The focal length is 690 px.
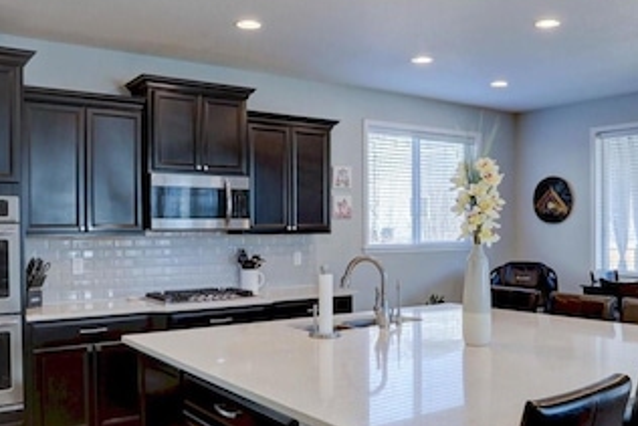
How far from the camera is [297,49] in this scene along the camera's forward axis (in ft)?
16.6

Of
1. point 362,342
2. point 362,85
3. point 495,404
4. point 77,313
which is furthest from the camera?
point 362,85

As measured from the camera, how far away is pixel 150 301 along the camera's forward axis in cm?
488

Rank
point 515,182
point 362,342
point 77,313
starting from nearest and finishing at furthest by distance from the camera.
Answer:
point 362,342
point 77,313
point 515,182

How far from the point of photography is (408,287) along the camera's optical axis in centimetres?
682

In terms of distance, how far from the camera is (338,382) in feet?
7.09

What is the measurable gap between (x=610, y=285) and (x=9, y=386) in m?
4.60

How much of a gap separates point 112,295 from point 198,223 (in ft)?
2.73

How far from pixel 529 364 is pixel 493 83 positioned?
13.6 feet

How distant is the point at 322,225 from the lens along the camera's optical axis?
19.1ft

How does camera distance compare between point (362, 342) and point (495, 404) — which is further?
point (362, 342)

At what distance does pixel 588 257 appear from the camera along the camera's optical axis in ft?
22.5

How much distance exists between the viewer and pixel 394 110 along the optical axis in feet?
22.1

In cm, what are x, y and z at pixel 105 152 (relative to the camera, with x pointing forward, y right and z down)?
(477, -142, -40)

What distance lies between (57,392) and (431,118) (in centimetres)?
439

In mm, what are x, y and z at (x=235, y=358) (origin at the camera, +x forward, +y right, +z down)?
(2566, -306, 544)

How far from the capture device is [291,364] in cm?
245

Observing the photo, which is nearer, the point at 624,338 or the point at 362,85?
the point at 624,338

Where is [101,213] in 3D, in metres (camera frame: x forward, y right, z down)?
(4.75, -1.45, 0.01)

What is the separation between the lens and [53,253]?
491cm

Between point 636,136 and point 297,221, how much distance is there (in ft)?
11.4

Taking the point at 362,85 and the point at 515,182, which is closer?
the point at 362,85

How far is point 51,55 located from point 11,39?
26cm
